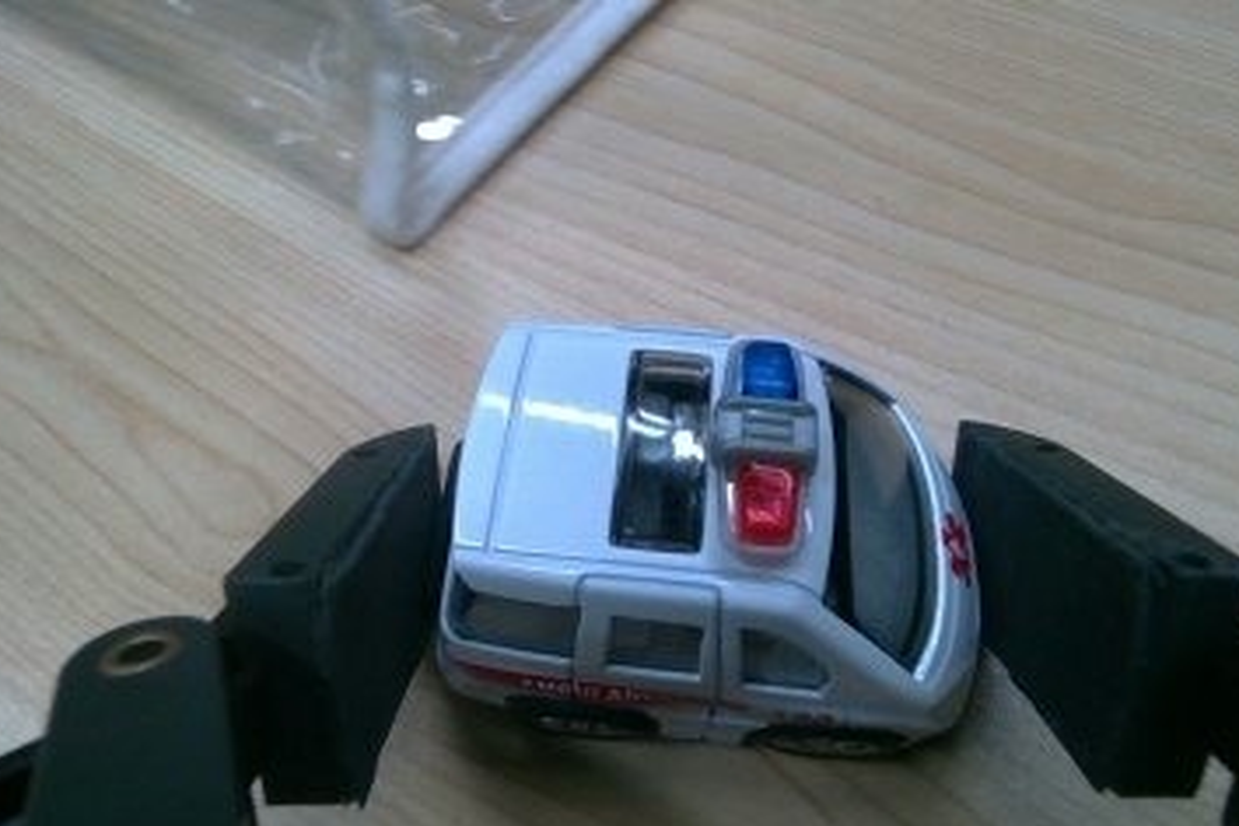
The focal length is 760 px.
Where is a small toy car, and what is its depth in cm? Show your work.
Position in the image: (708, 579)
Endpoints: (453, 516), (969, 562)
Apparent size = √((969 - 453)² + (562 - 516)²) = 518 px
Real size ≈ 5.4 cm
Distance = focal length × real size / apparent size = 760 × 5.4 / 518 = 7.9 cm
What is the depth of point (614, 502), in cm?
7.7
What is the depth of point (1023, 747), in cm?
9.5
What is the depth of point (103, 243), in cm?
13.7
